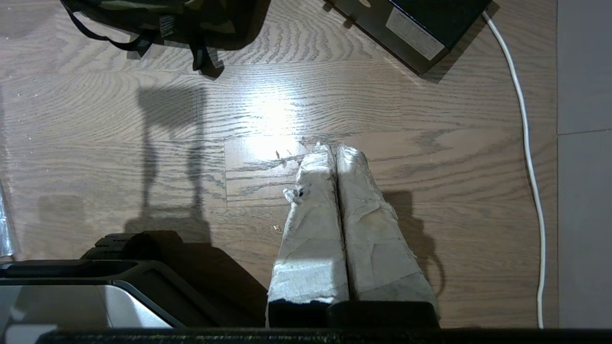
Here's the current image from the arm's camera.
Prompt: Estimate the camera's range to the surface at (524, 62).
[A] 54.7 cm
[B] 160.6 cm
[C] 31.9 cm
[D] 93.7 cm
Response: A

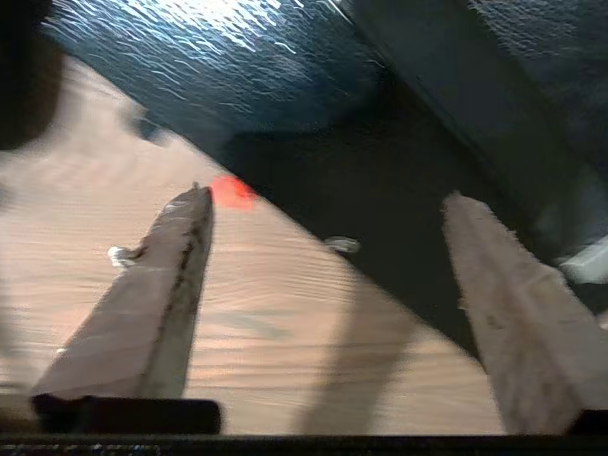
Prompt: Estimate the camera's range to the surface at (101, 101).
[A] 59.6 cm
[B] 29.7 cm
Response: B

